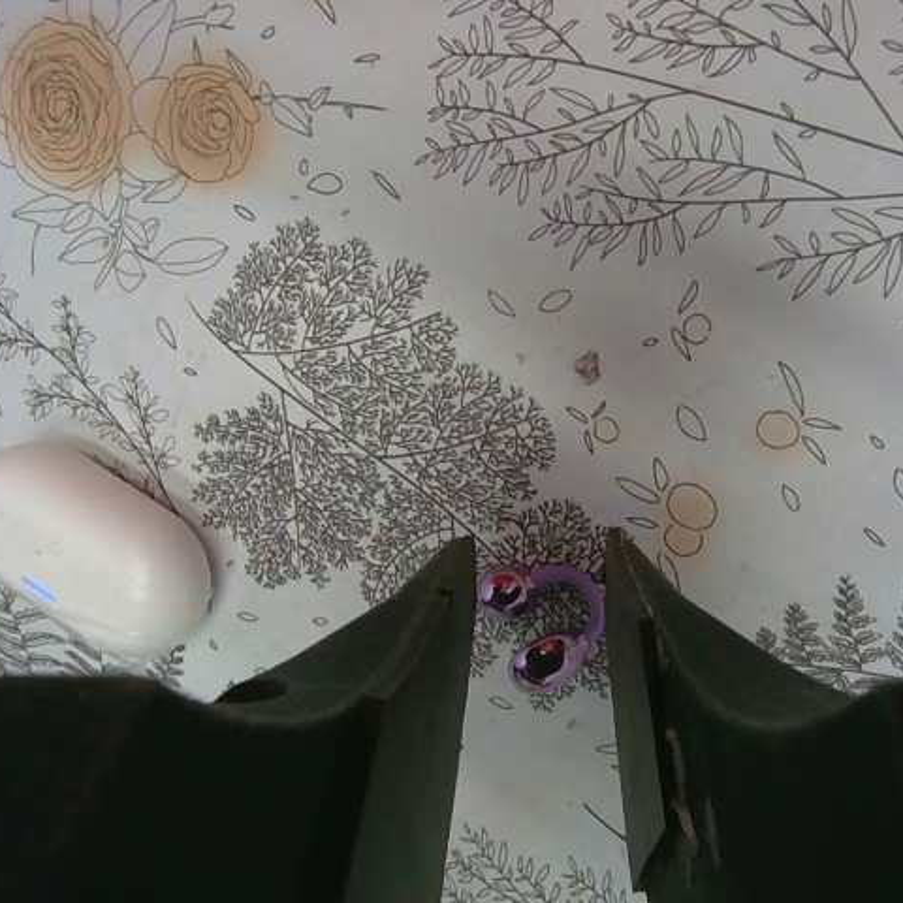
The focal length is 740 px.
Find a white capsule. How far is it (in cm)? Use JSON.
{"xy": [85, 546], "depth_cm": 17.3}
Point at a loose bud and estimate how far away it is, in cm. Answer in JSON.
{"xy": [542, 663], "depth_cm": 16.8}
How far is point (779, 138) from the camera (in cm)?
14.2
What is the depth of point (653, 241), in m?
0.15
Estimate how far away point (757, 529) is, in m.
0.16
